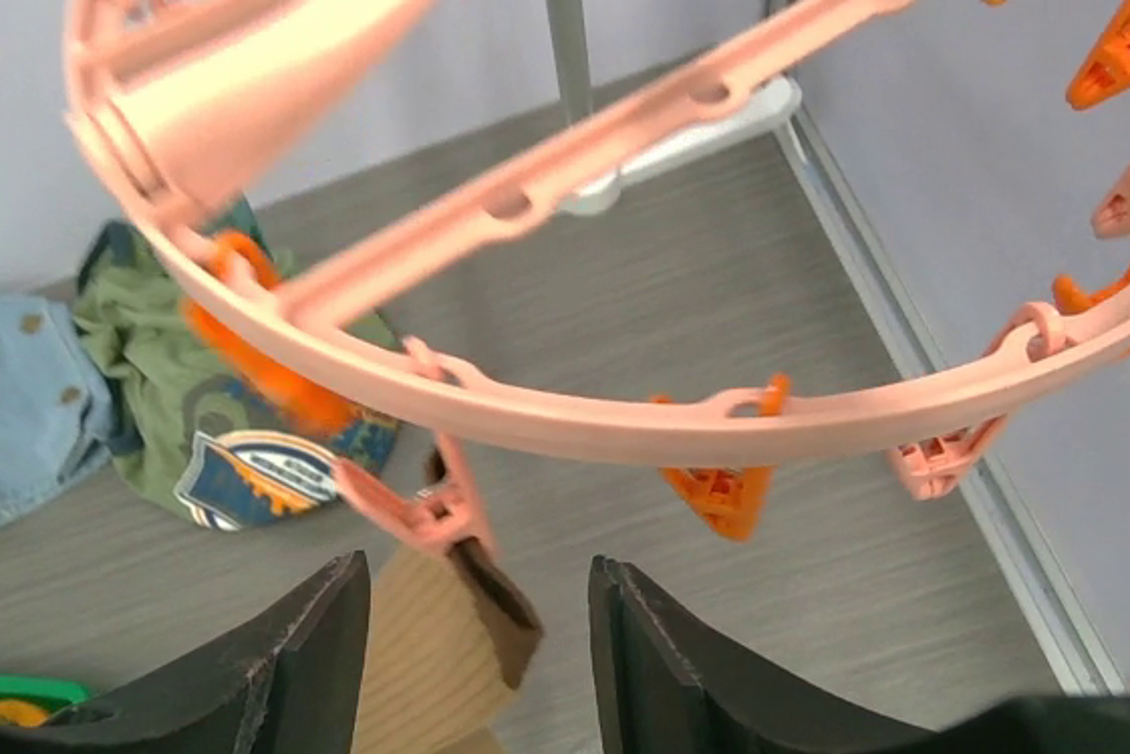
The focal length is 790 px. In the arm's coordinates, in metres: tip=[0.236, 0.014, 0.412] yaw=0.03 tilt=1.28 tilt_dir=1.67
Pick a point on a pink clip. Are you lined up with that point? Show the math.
Pink clip: pixel (444, 515)
Going straight down, the gripper lands at: (626, 748)
Error right in the picture ~ -0.019 m
Error up in the picture ~ 0.029 m
Picture right, in the arm's axes = (cos(yaw), sin(yaw)) = (cos(0.03), sin(0.03)) = (1.000, 0.030)
Picture up, in the arm's axes = (-sin(yaw), cos(yaw)) = (-0.030, 1.000)
Move = error right * picture right + error up * picture up = -0.019 * (1.000, 0.030) + 0.029 * (-0.030, 1.000) = (-0.020, 0.028) m
New position = tip + move = (0.236, 0.014) + (-0.020, 0.028) = (0.216, 0.042) m
Distance to move = sqrt((-0.020)**2 + 0.028**2) = 0.034 m
Lined up (within 0.02 m)? 0.034 >= 0.02, so no
